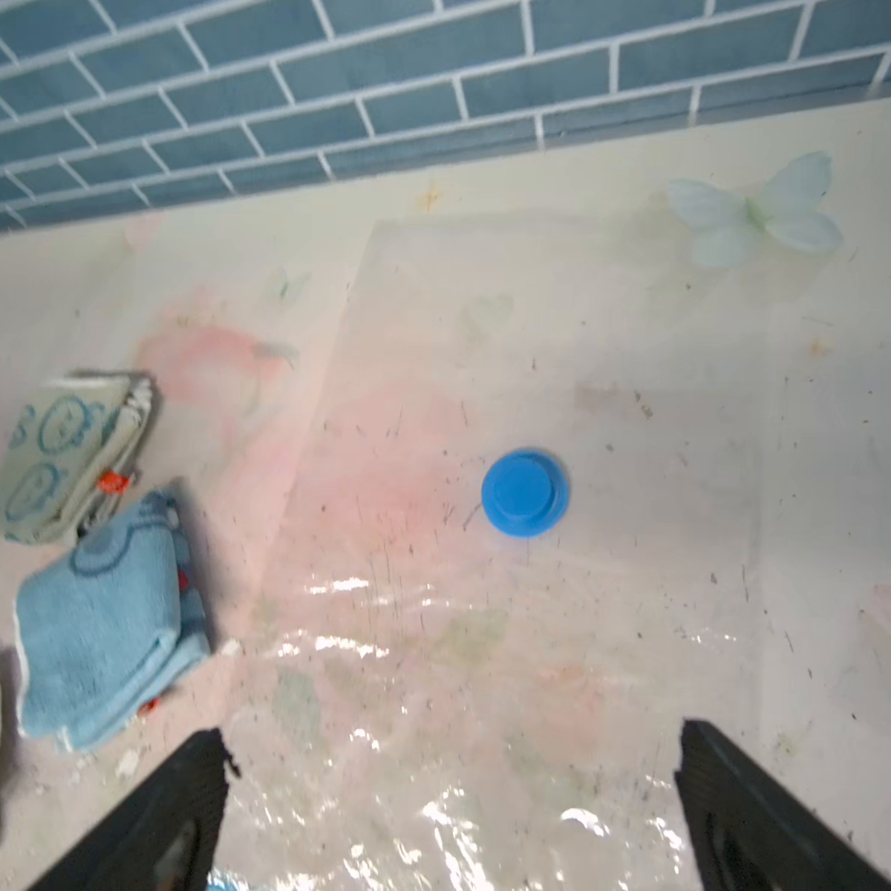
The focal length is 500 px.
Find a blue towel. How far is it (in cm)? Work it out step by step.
Location: (112, 635)
Opposite edges: (19, 694), (188, 570)
Size in the image = √((188 − 19)² + (694 − 570)²) = 210 px
Actual size ≈ 13.9 cm
Depth = focal length × actual size ÷ size in the image = 500 × 13.9 ÷ 210 = 33.1 cm
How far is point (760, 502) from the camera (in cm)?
28.5
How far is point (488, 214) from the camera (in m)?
0.429
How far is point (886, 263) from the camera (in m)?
0.317
